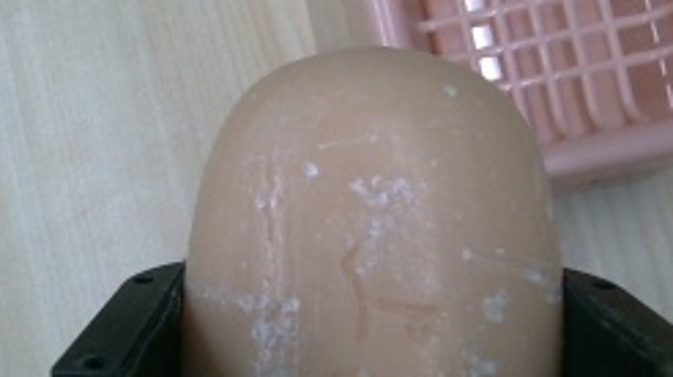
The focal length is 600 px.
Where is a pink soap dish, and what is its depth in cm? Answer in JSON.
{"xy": [605, 20], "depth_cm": 14.7}
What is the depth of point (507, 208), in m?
0.076
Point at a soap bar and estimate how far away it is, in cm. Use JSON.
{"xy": [373, 312], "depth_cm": 7.1}
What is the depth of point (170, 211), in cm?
16.7
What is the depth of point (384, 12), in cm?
13.3
